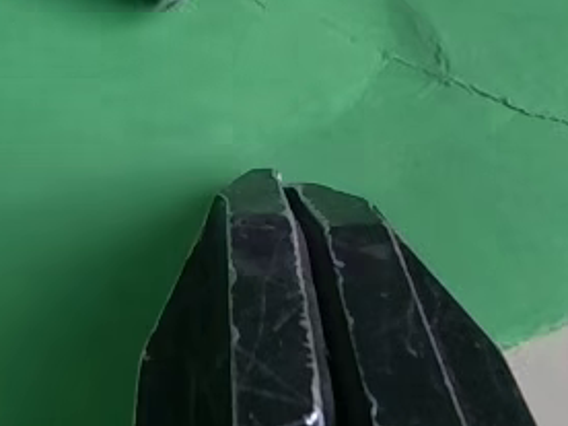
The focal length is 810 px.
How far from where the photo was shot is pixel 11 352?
0.094 meters

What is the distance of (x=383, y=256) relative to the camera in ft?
0.255

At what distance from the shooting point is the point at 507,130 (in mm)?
118

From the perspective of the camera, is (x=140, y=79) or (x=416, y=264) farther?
(x=140, y=79)

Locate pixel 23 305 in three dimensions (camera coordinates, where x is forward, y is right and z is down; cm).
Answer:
(9.7, -3.1, 1.1)

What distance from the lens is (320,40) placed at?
0.121 m

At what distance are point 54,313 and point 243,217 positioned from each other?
0.031 meters

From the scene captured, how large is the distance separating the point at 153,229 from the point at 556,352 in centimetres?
5.3

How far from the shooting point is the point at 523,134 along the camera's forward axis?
0.118 metres

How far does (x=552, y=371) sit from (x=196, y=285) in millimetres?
53

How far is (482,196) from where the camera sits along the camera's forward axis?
112 millimetres

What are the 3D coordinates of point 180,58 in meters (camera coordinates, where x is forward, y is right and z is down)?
(0.116, -0.015, -0.023)

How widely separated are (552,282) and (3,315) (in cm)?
6.9

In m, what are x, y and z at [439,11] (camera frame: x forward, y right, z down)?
(0.127, 0.025, -0.032)

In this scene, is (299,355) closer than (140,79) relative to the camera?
Yes

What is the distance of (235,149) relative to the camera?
111mm

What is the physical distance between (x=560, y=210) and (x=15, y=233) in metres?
0.072

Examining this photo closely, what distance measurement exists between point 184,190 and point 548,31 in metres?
0.064

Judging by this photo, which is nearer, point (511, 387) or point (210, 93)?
point (511, 387)

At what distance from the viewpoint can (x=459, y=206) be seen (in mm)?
111

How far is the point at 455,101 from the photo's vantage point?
0.119 metres
